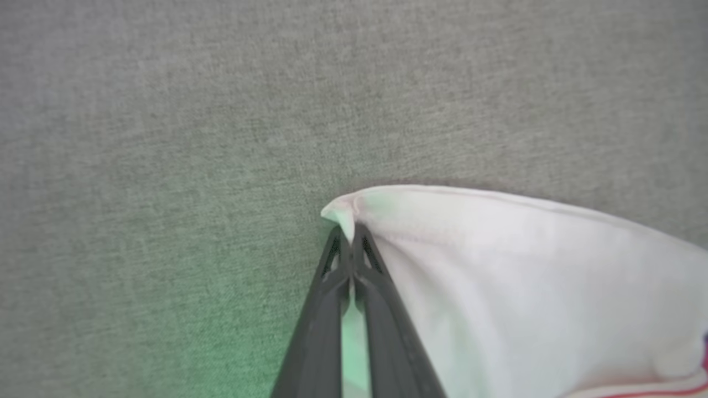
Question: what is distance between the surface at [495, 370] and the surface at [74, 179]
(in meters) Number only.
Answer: 0.19

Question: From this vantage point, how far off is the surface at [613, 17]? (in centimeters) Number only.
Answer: 11

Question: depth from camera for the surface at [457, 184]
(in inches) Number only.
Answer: 4

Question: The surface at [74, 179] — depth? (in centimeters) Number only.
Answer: 11

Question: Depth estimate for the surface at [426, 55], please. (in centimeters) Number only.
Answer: 11

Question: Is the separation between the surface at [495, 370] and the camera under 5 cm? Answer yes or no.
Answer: no

